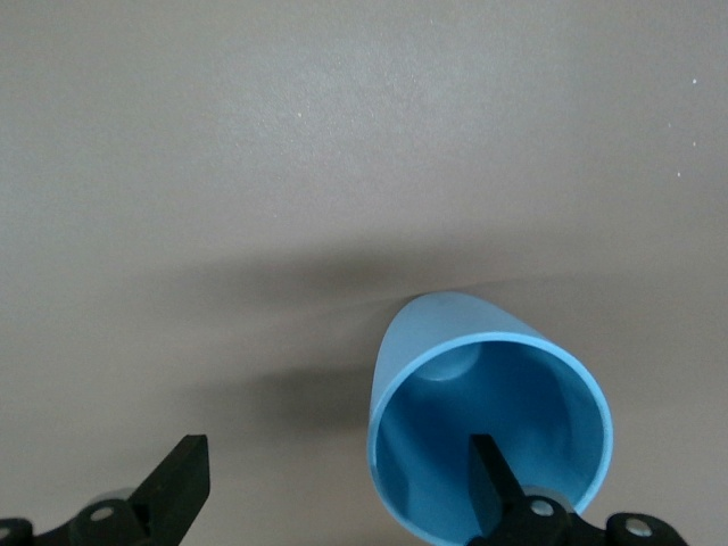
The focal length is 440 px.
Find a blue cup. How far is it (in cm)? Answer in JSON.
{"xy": [463, 370], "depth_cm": 22.8}
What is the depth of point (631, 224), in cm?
21.7
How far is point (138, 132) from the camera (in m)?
0.203
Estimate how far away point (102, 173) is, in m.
0.207
